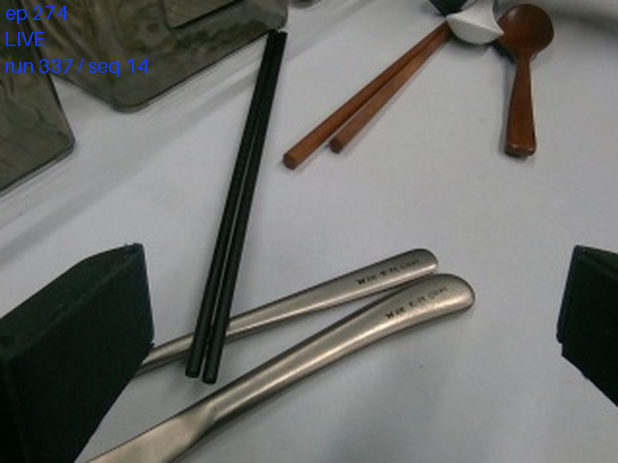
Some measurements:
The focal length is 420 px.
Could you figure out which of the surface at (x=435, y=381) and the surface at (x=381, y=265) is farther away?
surface at (x=381, y=265)

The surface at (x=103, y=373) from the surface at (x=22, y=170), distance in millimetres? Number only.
149

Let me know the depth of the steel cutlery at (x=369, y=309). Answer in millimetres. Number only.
154

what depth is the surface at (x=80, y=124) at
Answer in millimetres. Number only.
211

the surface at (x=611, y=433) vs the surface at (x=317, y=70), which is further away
surface at (x=317, y=70)

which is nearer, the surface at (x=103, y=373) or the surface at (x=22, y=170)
surface at (x=103, y=373)

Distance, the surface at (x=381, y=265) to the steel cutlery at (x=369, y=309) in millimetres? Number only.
22

